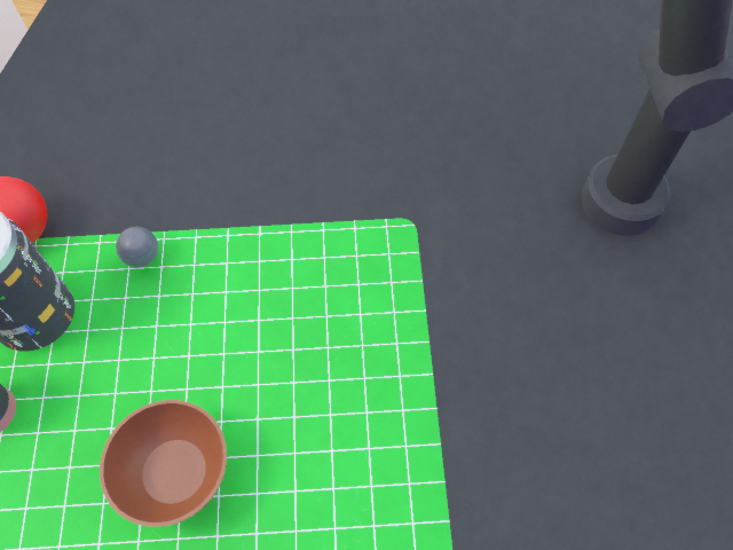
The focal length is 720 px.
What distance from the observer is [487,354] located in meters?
0.667

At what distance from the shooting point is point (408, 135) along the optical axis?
2.592 feet

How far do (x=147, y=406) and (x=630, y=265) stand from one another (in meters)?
0.472

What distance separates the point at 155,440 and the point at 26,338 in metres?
0.150

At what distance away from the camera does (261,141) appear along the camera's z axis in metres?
0.788

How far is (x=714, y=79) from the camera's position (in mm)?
540

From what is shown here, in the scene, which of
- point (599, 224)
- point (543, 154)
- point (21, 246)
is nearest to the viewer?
point (21, 246)

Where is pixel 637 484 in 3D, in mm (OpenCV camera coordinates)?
(229, 177, 611)

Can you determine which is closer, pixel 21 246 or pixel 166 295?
pixel 21 246

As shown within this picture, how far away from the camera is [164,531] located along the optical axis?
0.594 metres

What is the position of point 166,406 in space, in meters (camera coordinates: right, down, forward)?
(-0.168, 0.111, 0.608)

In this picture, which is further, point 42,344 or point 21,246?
point 42,344

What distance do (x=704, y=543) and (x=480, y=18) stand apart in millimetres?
618

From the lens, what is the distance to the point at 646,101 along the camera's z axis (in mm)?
612

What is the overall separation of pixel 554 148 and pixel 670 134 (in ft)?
0.586

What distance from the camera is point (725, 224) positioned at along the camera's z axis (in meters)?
0.733

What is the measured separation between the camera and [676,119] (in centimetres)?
57.7
